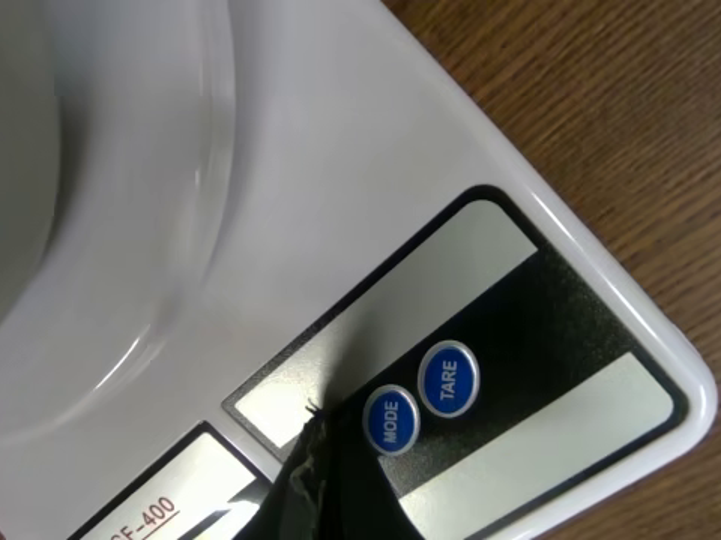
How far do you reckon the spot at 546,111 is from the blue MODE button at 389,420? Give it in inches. 2.6 in
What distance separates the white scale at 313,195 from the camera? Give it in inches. 3.3 in
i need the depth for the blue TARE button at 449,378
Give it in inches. 3.5 in
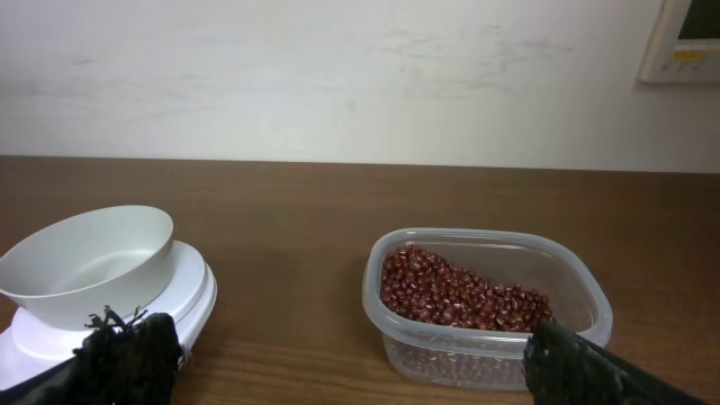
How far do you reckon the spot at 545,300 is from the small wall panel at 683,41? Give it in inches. 18.0 in
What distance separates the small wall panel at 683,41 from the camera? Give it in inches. 19.1 in
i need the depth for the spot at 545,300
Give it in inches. 11.4 in
